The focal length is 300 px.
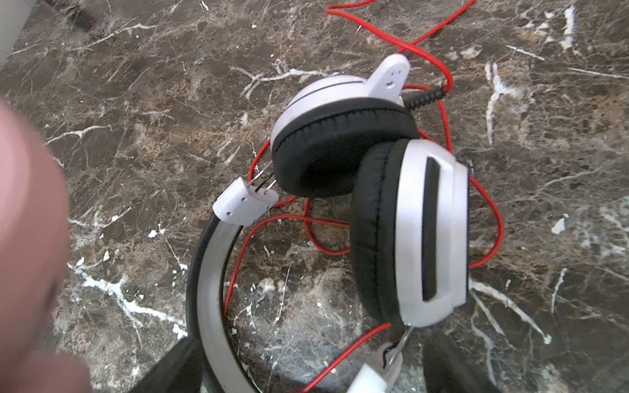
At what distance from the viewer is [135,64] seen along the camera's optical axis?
1.351 ft

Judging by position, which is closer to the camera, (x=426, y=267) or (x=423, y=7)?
(x=426, y=267)

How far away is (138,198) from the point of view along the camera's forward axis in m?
0.335

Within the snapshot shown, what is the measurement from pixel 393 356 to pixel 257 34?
1.109 ft

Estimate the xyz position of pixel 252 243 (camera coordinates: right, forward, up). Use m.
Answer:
(-0.056, 0.270, -0.039)

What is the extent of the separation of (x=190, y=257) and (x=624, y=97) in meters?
0.367

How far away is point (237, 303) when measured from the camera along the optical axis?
260mm

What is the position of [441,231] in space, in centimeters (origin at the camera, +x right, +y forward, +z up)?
(5.7, 13.4, -1.4)

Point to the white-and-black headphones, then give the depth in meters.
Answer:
(408, 231), 0.132 meters

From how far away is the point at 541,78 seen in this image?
0.744ft

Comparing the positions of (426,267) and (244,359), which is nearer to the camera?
(426,267)

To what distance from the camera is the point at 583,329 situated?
181 millimetres

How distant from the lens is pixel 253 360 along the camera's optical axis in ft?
0.793

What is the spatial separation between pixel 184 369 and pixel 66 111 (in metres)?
0.509

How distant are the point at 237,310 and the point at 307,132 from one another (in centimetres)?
16.5

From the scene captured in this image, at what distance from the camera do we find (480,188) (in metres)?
0.215

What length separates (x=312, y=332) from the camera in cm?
23.2

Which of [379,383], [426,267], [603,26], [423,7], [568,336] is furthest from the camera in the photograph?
[423,7]
